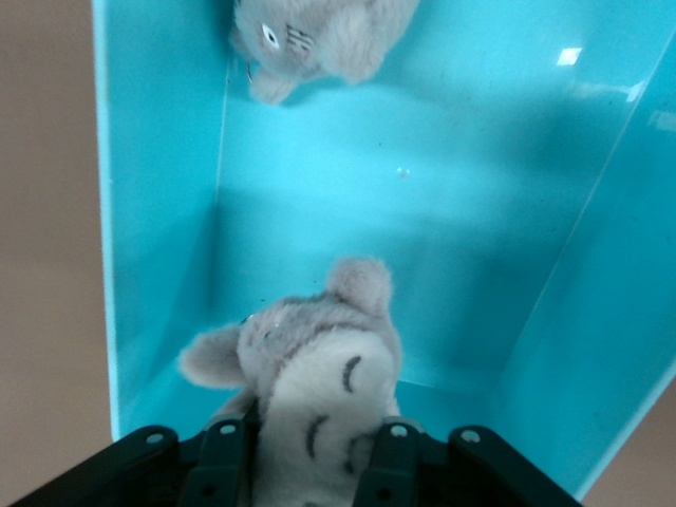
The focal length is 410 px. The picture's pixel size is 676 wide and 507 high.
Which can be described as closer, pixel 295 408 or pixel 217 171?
pixel 295 408

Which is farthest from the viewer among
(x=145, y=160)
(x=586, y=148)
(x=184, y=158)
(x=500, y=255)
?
(x=500, y=255)

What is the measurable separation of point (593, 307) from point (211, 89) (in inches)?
9.16

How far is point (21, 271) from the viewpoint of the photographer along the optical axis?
0.960 feet

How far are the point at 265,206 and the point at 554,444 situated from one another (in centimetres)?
21.7

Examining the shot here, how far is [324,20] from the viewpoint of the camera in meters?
0.148

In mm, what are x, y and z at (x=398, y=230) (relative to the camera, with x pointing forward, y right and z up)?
(255, 36, 17)

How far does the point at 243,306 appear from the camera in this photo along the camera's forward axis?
11.37 inches

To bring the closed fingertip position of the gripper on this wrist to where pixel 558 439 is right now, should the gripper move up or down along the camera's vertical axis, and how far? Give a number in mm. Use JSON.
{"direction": "down", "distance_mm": 39}

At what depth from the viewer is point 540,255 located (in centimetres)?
25.5

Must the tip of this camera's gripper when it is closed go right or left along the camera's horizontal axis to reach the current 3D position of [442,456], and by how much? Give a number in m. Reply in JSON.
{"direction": "right", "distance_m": 0.038}

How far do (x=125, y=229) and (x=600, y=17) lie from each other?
244mm

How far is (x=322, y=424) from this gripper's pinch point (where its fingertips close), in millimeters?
51

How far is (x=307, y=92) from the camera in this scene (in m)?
0.224

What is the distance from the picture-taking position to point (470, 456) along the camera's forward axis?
0.340 feet

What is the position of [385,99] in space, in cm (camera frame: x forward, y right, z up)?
(22.3, 2.4, 8.6)

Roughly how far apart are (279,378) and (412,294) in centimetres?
16.8

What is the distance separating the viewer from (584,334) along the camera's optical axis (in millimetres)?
222

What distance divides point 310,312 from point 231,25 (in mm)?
164

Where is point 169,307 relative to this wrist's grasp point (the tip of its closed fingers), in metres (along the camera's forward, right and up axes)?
(0.067, -0.087, 0.034)

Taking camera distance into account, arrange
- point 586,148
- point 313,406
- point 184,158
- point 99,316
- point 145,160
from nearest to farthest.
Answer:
point 313,406
point 145,160
point 184,158
point 586,148
point 99,316

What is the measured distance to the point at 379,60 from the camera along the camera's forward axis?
159 millimetres

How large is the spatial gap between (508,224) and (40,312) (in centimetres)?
34.0

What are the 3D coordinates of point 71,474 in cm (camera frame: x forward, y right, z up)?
(9.6, -6.4, -5.1)

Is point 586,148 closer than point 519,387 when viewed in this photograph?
Yes

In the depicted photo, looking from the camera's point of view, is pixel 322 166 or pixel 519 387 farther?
pixel 519 387

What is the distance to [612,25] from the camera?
20.1cm
